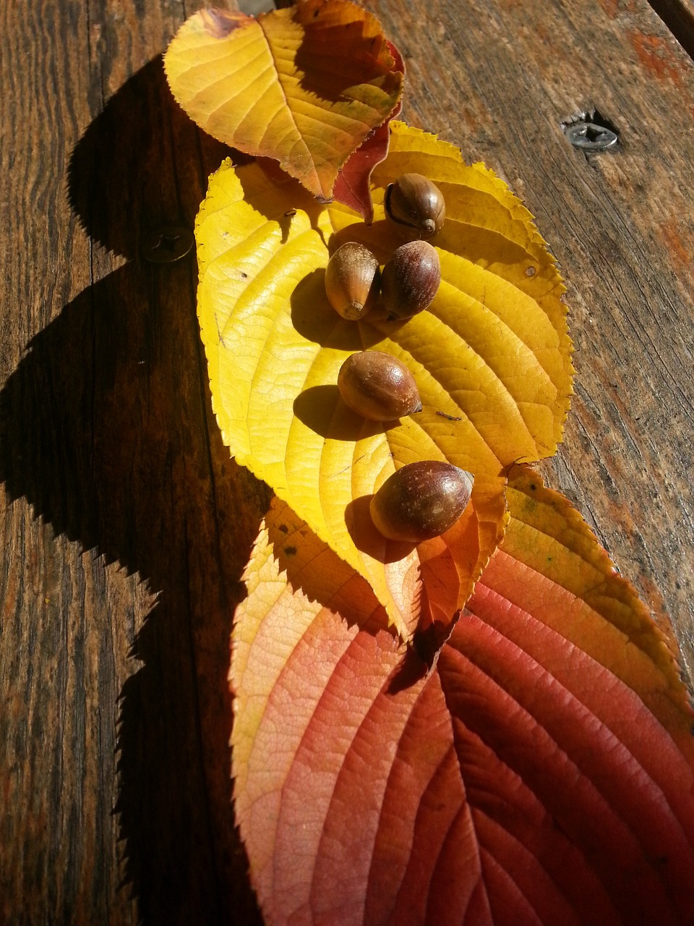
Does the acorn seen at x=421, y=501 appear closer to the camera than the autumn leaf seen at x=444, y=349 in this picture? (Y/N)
Y

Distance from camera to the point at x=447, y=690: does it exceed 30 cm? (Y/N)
N

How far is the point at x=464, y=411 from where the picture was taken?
17.0 cm

